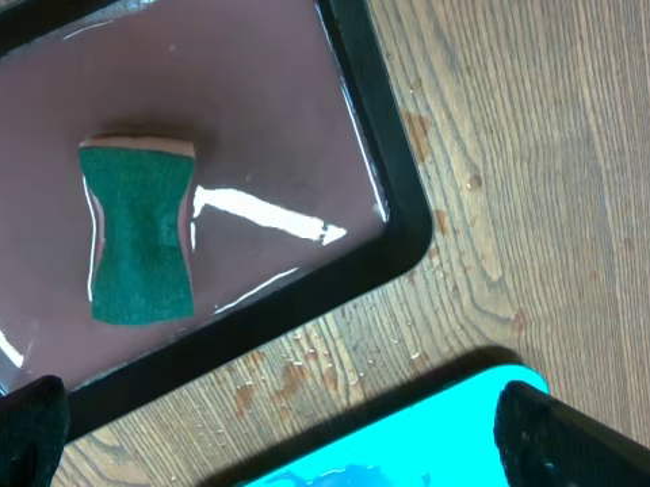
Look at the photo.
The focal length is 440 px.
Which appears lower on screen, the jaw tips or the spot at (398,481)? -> the spot at (398,481)
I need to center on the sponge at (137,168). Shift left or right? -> left
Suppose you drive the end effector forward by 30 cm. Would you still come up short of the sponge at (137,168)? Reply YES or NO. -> NO
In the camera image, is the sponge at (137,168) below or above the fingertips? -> above
